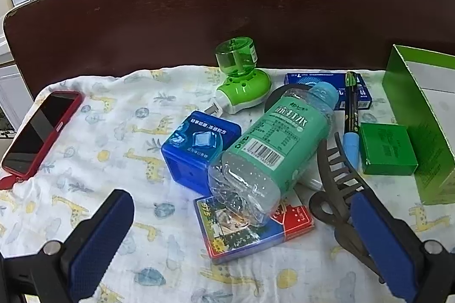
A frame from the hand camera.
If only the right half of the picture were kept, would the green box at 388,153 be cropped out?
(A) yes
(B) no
B
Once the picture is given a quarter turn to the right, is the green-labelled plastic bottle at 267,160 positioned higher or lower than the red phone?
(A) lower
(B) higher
A
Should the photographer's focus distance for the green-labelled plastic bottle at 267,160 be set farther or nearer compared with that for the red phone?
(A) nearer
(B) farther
A
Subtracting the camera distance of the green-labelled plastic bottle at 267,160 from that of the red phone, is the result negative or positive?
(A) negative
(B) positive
B
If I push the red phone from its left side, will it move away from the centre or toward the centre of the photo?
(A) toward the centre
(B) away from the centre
A
